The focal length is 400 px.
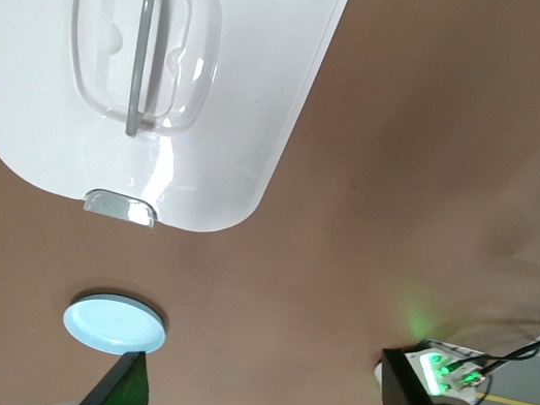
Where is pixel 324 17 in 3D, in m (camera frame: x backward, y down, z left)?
(-0.263, -0.122, -0.036)

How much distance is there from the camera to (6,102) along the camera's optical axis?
1.048 feet

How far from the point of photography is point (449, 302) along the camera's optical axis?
687 millimetres

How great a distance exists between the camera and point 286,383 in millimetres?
905

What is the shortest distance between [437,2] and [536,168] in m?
0.265

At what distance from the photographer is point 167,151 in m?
0.338

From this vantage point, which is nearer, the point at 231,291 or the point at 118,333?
the point at 231,291

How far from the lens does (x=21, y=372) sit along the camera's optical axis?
0.925 metres

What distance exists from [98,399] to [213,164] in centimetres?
24.2

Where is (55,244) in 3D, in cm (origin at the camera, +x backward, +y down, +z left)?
(-64.3, 6.6, 33.8)

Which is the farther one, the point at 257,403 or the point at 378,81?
the point at 257,403

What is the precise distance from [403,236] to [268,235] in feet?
0.665

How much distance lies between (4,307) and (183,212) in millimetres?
596

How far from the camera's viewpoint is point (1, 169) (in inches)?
21.83

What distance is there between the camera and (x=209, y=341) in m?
0.804

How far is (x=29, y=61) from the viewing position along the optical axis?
0.298 meters

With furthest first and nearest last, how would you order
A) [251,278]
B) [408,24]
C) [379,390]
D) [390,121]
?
[379,390], [251,278], [390,121], [408,24]

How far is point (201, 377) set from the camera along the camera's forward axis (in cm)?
90.5

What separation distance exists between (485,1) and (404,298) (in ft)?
1.553

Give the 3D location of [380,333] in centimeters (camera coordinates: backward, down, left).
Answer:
(-75.6, 25.3, -21.4)

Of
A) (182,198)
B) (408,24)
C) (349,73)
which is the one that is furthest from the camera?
(349,73)

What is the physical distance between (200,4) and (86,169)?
0.577ft

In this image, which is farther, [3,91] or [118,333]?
[118,333]
